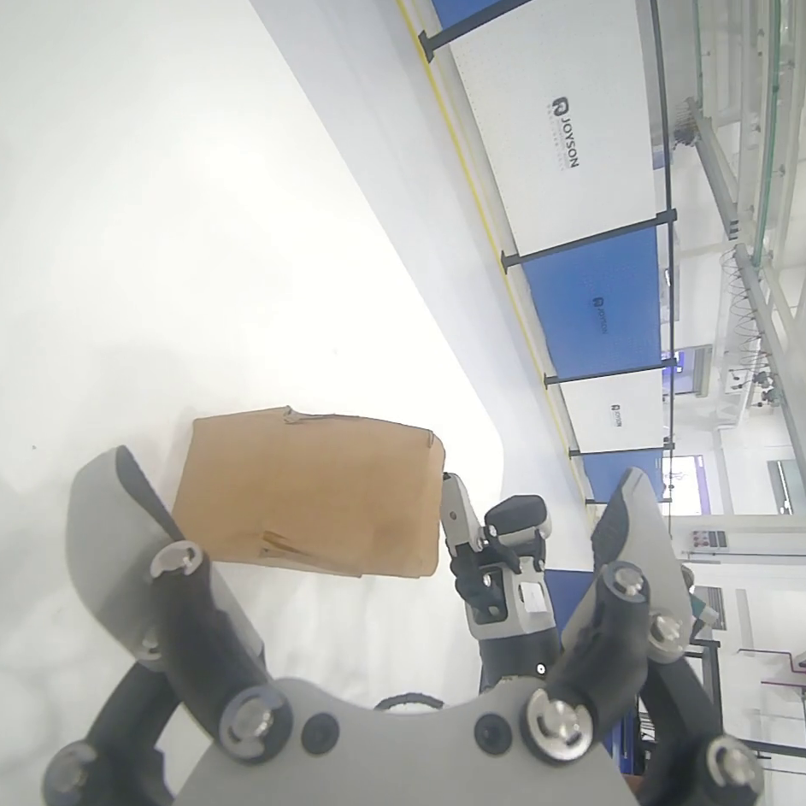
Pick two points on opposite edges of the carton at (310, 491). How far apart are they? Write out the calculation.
Real size ≈ 7.6 cm
Edges: (301, 569), (319, 415)
Apparent size = √((319 − 301)² + (569 − 415)²) = 155 px
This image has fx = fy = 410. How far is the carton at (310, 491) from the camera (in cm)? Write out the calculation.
Depth = focal length × real size ÷ apparent size = 410 × 7.6 ÷ 155 = 20.1 cm
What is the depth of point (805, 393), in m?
5.093
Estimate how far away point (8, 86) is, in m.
0.170
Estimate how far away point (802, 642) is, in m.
5.446
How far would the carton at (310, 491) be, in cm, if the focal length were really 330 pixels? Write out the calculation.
Depth = focal length × real size ÷ apparent size = 330 × 7.6 ÷ 155 = 16.2 cm
